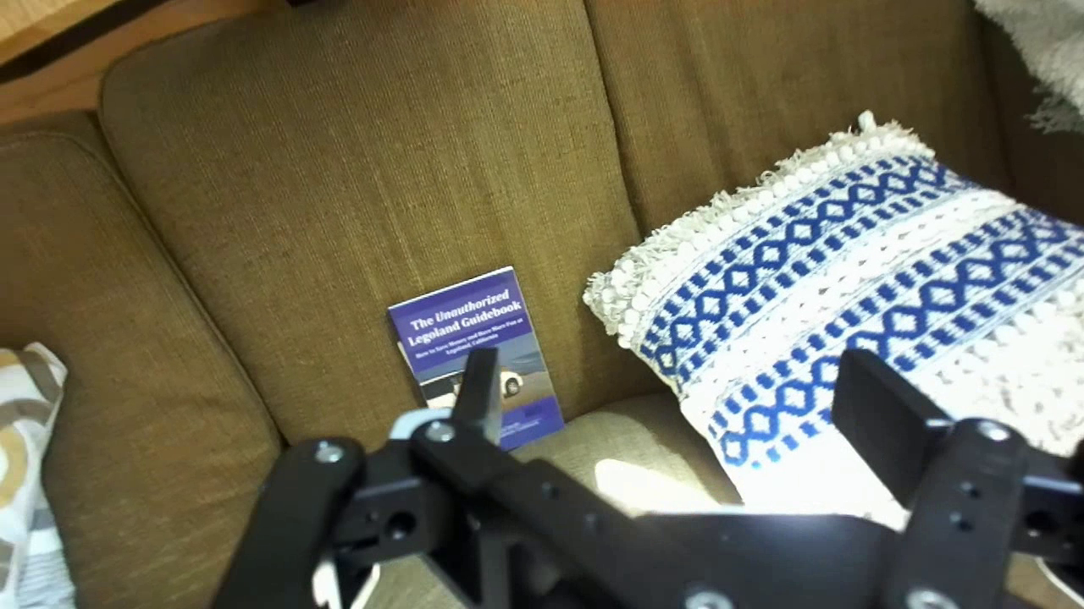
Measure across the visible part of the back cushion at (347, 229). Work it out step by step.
Actual size ≈ 52.4 cm
Edge pixels: (179, 264), (619, 173)
Size in pixels = √((619 - 179)² + (264 - 173)²) = 449 px
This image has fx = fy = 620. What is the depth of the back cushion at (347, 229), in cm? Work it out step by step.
Distance from the camera = focal length × actual size / size in pixels = 620 × 52.4 / 449 = 72.4 cm
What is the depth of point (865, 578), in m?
0.083
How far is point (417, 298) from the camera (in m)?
0.739
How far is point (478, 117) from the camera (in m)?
0.703
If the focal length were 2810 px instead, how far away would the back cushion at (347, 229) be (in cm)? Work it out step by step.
Distance from the camera = focal length × actual size / size in pixels = 2810 × 52.4 / 449 = 327.9 cm
